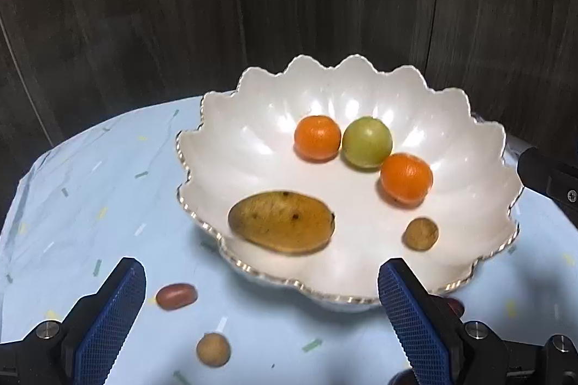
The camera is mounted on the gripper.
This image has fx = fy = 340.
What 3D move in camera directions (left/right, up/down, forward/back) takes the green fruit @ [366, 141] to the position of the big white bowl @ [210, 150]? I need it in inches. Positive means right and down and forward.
-5.4, 0.3, 0.0
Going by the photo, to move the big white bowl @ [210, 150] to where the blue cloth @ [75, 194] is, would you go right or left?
left
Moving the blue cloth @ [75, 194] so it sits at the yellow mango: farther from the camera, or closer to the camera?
closer
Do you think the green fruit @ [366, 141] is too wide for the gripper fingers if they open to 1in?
yes
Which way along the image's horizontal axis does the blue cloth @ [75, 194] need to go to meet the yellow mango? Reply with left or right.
right
